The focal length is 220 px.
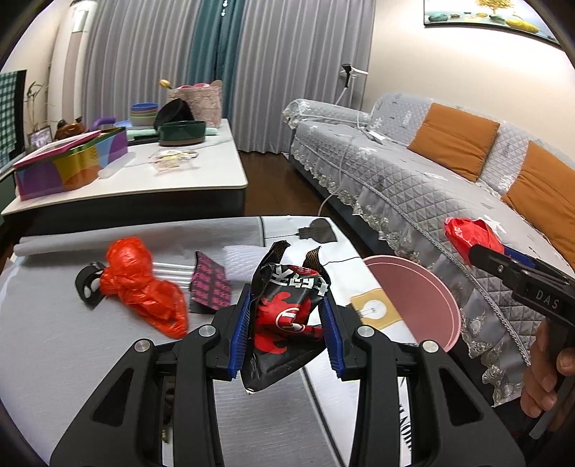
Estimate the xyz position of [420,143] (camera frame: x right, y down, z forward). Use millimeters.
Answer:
(782, -536, 1055)

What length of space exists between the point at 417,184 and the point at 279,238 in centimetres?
50.4

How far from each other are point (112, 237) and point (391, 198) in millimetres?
771

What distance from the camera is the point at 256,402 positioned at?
0.160m

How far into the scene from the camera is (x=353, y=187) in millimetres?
908

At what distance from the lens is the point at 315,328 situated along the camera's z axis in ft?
0.322

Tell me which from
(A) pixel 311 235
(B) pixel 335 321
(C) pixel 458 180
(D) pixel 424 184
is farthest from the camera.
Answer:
(C) pixel 458 180

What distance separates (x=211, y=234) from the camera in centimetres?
31.2

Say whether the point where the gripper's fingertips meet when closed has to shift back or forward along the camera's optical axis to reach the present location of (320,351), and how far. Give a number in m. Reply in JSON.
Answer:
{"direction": "back", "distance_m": 0.035}

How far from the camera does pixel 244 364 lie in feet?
0.283

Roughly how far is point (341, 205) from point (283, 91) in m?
1.480

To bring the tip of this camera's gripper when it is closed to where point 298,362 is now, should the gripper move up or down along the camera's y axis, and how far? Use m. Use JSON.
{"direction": "down", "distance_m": 0.025}

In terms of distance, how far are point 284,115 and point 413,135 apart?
1000mm

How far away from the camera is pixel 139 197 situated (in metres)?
0.271

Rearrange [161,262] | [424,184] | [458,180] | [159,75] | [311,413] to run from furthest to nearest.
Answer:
[159,75] > [458,180] > [424,184] > [161,262] > [311,413]

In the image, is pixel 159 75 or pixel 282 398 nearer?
pixel 282 398

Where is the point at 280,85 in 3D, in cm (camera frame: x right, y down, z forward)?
(-6.9, -142.4, 176.9)

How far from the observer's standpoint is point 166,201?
0.290 m

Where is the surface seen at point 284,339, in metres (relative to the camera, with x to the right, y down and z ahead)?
(-0.002, 0.050, 0.096)

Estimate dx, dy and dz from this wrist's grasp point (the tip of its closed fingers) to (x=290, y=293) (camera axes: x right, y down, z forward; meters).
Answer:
(0.001, -0.007, -0.028)

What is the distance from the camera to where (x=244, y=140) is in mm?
2010

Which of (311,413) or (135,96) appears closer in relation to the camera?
(311,413)

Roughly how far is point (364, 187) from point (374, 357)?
2.815 feet

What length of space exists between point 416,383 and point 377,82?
243.9cm

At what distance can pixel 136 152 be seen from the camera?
441 mm

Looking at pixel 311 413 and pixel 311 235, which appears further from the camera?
pixel 311 235

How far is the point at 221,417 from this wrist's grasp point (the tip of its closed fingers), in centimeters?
14.3
